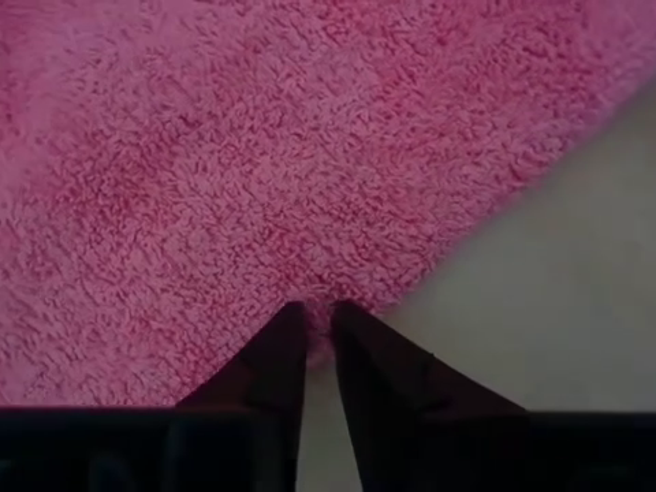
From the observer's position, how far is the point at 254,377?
66mm

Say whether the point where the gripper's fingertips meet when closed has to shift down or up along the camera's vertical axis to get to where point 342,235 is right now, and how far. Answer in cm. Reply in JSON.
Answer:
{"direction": "up", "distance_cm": 2.3}

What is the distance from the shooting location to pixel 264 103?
0.117 m

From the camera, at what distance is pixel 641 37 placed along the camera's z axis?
11.4cm

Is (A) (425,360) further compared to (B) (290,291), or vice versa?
(B) (290,291)

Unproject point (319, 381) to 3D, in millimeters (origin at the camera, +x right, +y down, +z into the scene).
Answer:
(-2, 33, 108)

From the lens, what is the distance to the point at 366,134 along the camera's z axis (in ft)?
0.377

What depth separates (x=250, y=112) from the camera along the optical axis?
116 millimetres

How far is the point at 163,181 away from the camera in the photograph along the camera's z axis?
0.114m

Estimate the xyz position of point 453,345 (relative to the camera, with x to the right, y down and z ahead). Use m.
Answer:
(0.030, 0.024, 0.110)

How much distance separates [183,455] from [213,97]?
0.102 metres

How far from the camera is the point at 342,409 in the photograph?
10.7 cm

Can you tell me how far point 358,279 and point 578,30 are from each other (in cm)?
8.3

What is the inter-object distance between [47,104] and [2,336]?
6.5 centimetres

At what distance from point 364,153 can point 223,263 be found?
1.78 inches

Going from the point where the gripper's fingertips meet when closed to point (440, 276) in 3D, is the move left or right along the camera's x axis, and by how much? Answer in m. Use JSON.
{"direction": "right", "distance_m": 0.028}

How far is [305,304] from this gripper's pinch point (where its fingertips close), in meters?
0.008

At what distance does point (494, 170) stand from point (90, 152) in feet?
0.344

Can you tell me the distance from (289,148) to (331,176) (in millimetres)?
14

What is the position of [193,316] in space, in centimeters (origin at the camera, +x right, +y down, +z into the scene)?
(-3.4, 1.8, 10.9)

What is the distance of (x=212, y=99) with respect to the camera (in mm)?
117

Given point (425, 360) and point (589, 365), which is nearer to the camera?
point (425, 360)

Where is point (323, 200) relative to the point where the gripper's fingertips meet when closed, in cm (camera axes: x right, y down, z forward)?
(-0.1, -3.2, 0.3)

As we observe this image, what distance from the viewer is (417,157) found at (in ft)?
0.372
